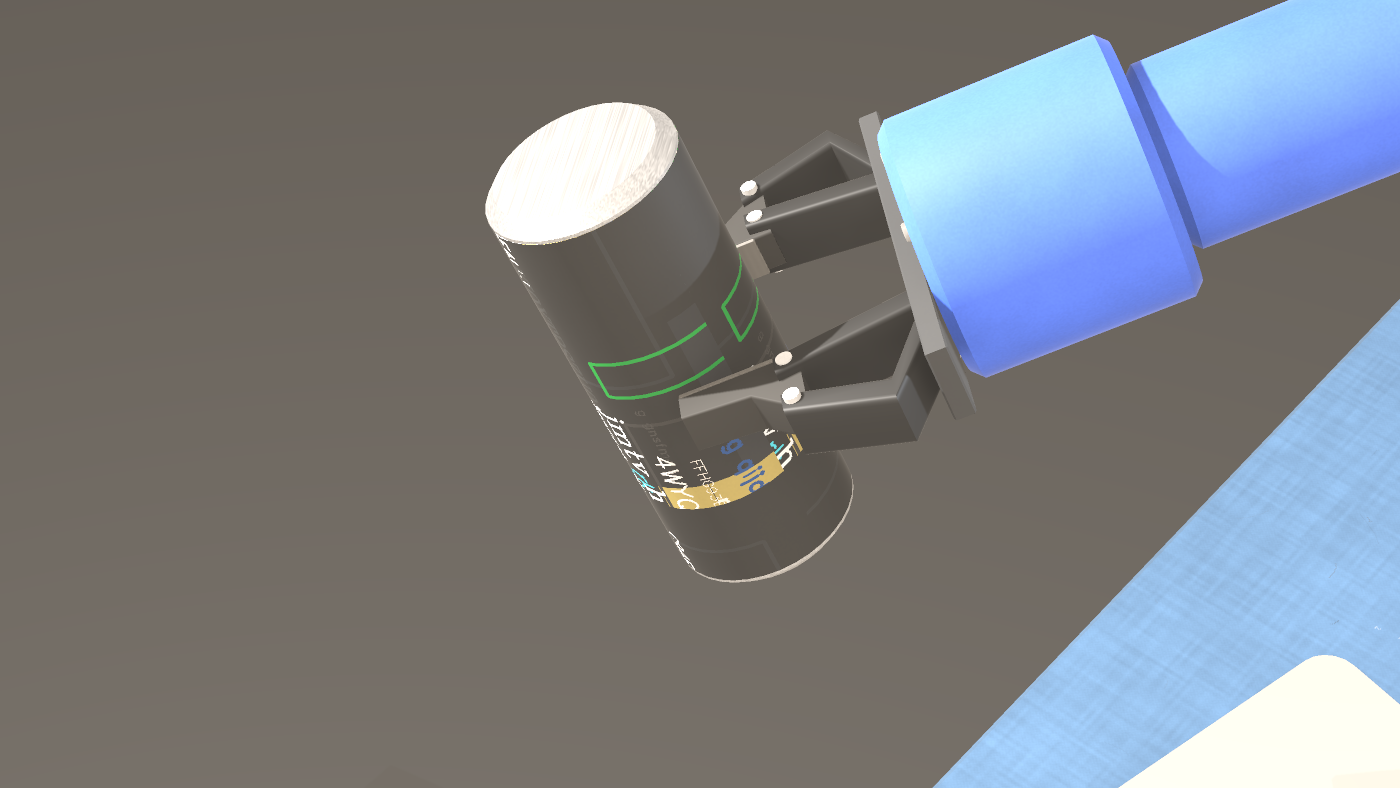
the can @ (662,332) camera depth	0.63 m
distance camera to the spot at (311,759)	1.74 m
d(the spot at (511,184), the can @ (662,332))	0.05 m
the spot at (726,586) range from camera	1.84 m
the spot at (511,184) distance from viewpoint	0.63 m
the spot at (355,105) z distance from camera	2.24 m
